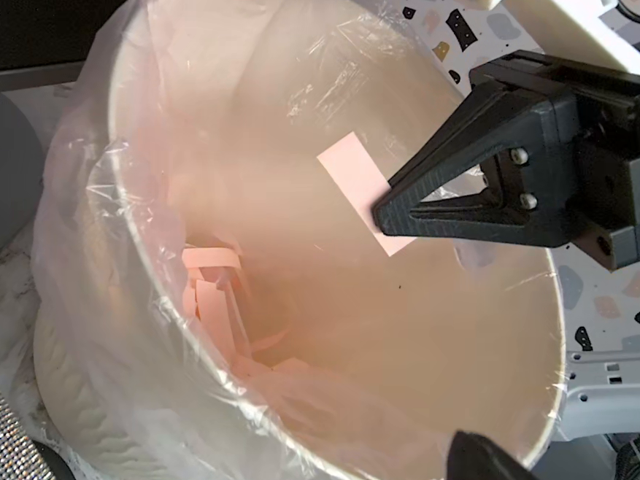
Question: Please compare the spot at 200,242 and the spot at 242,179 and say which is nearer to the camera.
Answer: the spot at 242,179

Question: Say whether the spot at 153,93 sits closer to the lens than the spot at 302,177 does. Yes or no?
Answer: yes

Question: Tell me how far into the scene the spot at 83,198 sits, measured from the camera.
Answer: 15.5 centimeters

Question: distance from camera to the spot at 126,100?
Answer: 16.9 centimeters

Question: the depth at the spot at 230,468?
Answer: 16.9 centimeters

